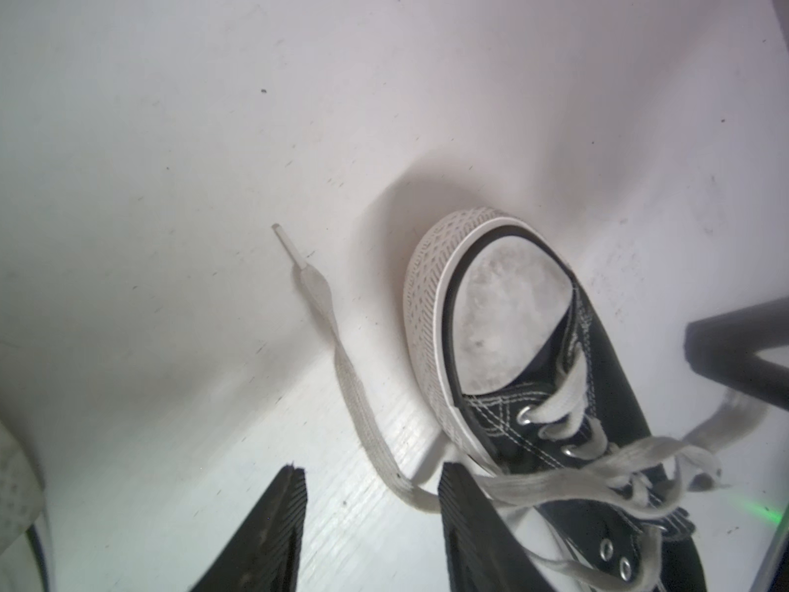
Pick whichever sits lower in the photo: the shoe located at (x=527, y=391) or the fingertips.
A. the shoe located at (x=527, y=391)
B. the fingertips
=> B
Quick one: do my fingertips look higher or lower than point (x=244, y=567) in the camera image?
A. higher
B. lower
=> A
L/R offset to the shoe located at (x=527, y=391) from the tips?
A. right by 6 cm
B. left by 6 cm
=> A
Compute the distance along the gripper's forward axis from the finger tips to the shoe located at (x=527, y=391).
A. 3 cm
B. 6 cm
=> A
